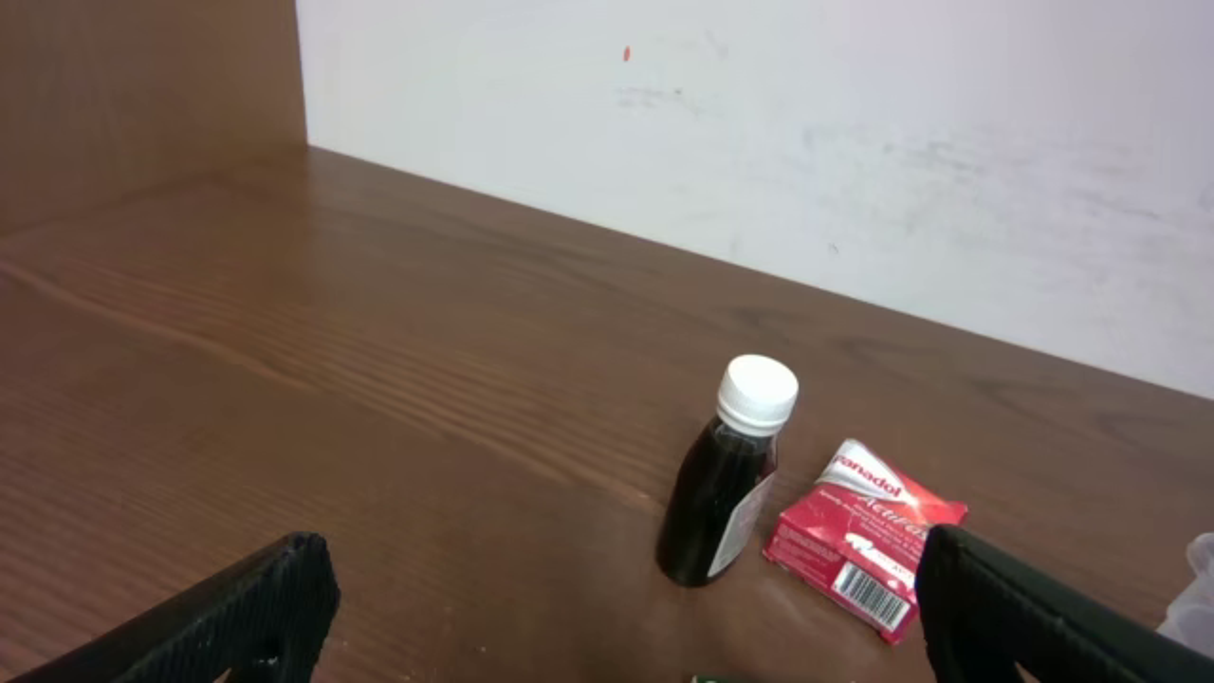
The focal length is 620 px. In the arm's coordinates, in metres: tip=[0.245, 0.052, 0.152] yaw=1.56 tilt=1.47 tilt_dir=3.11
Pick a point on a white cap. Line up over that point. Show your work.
White cap: pixel (759, 393)
Spot straight below the gripper: below the image
Offset right in the image: about 0.071 m
Offset up in the image: about 0.130 m
Image right, in the arm's axes = (cos(yaw), sin(yaw)) = (cos(1.56), sin(1.56)) = (0.011, 1.000)
Image up, in the arm's axes = (-sin(yaw), cos(yaw)) = (-1.000, 0.011)
Move = offset right * image right + offset up * image up = 0.071 * (0.011, 1.000) + 0.130 * (-1.000, 0.011) = (-0.129, 0.072) m
Goal = tip + move = (0.245, 0.052) + (-0.129, 0.072) = (0.116, 0.124) m
Length of the move = sqrt((-0.129)^2 + 0.072^2) = 0.148 m
Lined up before the move (within 0.02 m)? 0.148 >= 0.02, so no
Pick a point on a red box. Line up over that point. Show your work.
Red box: pixel (864, 537)
Spot straight below the gripper: below the image
Offset right in the image: about 0.147 m
Offset up in the image: about 0.131 m
Image right, in the arm's axes = (cos(yaw), sin(yaw)) = (cos(1.56), sin(1.56)) = (0.011, 1.000)
Image up, in the arm's axes = (-sin(yaw), cos(yaw)) = (-1.000, 0.011)
Move = offset right * image right + offset up * image up = 0.147 * (0.011, 1.000) + 0.131 * (-1.000, 0.011) = (-0.129, 0.148) m
Goal = tip + move = (0.245, 0.052) + (-0.129, 0.148) = (0.116, 0.200) m
Length of the move = sqrt((-0.129)^2 + 0.148^2) = 0.196 m
Lined up before the move (within 0.02 m)? 0.196 >= 0.02, so no
